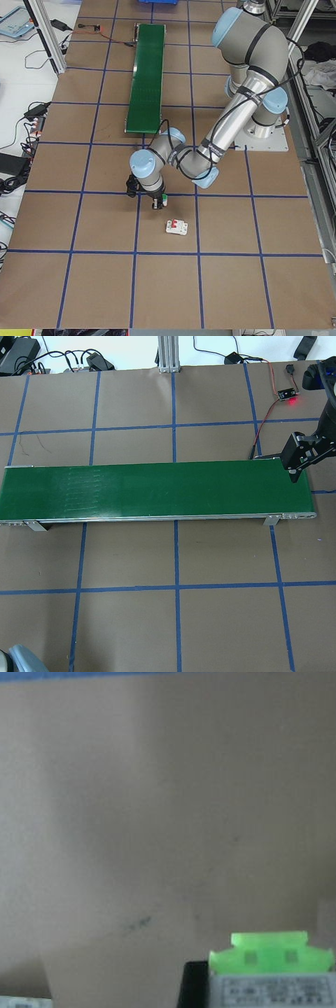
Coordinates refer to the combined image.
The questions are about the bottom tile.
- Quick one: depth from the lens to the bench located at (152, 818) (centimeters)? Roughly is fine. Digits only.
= 17
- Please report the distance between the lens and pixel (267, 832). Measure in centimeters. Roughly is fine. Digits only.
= 17
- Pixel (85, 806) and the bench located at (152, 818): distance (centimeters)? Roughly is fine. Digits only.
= 2
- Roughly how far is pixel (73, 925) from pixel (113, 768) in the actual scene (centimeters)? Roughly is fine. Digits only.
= 6
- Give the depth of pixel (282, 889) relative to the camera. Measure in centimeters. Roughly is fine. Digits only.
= 18
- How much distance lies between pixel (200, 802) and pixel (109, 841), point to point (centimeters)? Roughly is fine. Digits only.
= 3
